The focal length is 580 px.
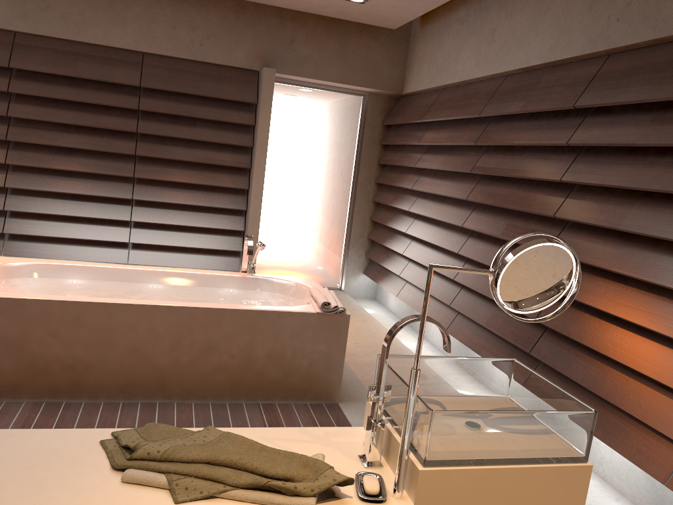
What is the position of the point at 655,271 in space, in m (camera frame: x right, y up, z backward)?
(1.33, -0.08, -2.43)

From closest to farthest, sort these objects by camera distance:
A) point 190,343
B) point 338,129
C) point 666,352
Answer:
point 666,352 → point 190,343 → point 338,129

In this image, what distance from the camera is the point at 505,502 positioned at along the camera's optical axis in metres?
1.27

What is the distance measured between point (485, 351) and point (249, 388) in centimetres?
152

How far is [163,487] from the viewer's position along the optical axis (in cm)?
115

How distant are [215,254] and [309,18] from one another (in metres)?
2.28

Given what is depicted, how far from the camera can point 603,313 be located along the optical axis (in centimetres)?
279

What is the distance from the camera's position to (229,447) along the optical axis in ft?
4.25

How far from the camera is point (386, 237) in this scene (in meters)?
5.52

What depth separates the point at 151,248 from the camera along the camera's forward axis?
518cm

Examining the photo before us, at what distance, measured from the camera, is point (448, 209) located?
435cm

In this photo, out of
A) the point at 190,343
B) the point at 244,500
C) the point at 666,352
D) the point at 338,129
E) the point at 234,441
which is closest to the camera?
the point at 244,500

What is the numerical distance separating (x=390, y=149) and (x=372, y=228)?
0.82 m

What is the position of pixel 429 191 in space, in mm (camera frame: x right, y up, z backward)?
(732, 479, -4589)

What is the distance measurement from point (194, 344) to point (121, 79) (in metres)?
2.88

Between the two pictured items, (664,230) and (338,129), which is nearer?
(664,230)

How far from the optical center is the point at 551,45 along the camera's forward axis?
334 cm

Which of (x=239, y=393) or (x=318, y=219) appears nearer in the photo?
(x=239, y=393)

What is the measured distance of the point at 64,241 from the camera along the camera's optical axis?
4984 millimetres

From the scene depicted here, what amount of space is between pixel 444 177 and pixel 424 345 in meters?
1.35

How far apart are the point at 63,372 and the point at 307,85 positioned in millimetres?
3670

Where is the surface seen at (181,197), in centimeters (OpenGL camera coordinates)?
(-136, 48, -512)
